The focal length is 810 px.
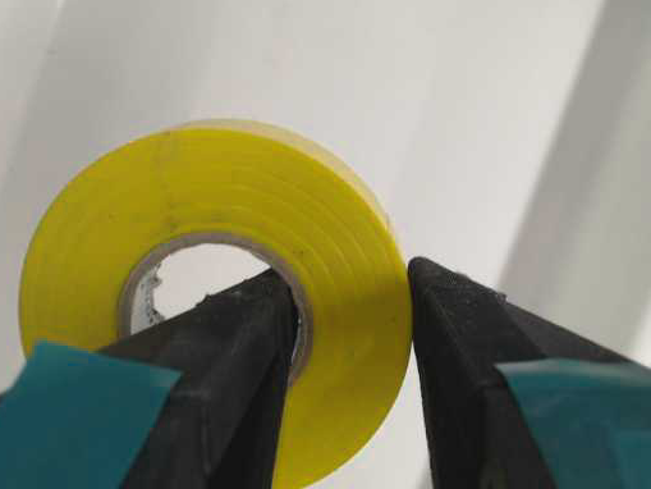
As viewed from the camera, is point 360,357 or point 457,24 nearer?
point 360,357

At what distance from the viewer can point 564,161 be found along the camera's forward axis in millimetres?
257

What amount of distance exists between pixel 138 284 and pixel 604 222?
0.544 ft

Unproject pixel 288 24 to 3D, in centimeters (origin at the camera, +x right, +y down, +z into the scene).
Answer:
(-1.2, -6.8, 25.5)

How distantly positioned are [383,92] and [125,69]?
0.264 ft

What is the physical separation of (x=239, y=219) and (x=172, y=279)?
125mm

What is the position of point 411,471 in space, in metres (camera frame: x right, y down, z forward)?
(0.028, 0.074, 0.263)

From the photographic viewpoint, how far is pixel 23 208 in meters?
0.258

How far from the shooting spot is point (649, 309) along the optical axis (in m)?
0.219

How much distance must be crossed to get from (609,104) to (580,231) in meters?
0.041

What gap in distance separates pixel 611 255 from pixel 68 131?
17.1cm

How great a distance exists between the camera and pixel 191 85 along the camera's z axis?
0.256 meters

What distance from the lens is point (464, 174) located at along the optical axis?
0.844ft

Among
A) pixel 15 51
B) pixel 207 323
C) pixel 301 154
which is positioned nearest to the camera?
pixel 207 323

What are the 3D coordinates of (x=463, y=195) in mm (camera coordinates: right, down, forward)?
(44, -16, 258)

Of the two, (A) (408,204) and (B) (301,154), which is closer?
(B) (301,154)

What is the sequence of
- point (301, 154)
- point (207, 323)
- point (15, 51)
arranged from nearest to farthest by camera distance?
point (207, 323)
point (301, 154)
point (15, 51)

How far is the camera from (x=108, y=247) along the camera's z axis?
12.5cm

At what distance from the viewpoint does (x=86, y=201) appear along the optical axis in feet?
0.402

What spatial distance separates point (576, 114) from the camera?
25.6cm

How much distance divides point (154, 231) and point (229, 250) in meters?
0.123

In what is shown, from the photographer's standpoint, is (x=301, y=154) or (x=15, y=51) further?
(x=15, y=51)

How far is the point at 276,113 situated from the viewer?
256 millimetres
